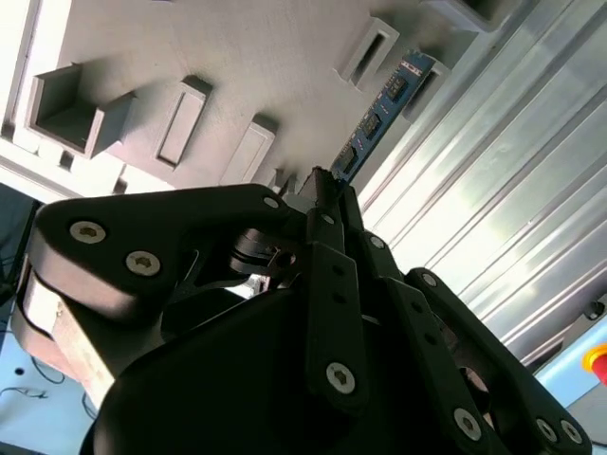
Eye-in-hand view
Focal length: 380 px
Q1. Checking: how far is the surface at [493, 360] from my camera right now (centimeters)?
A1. 10.0 cm.

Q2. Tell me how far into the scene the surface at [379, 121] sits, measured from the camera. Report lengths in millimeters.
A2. 147 mm.

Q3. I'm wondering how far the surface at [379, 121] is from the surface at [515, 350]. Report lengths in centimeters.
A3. 31.3 cm.

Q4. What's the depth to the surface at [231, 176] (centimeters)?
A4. 25.1 cm.

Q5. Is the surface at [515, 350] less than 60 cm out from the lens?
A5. Yes.

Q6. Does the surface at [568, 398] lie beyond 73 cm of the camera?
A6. No.

